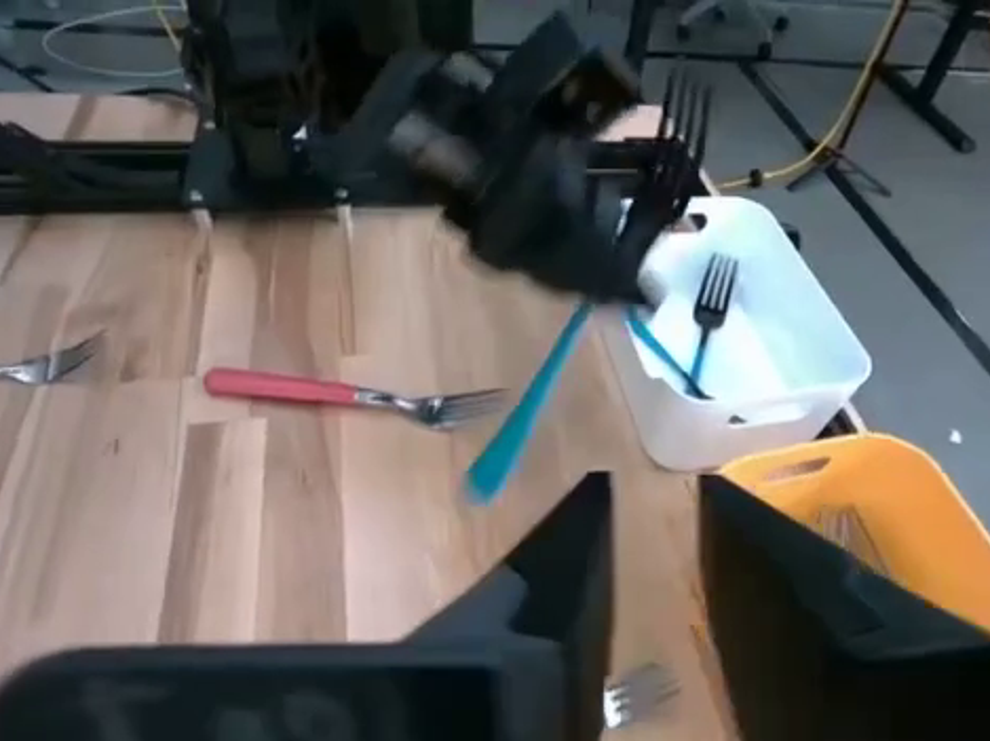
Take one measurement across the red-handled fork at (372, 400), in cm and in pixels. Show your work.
Physical size ≈ 18.2 cm
Endpoints: (204, 388), (495, 410)
Size in pixels = √((495 - 204)² + (410 - 388)²) = 292 px
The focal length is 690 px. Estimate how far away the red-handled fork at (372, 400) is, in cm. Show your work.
Depth = focal length · physical size / size in pixels = 690 · 18.2 / 292 = 43.0 cm
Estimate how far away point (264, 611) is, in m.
0.349
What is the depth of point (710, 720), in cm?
34.8
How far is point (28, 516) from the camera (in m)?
0.361
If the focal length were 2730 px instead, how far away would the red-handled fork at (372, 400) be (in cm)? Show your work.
Depth = focal length · physical size / size in pixels = 2730 · 18.2 / 292 = 170.2 cm
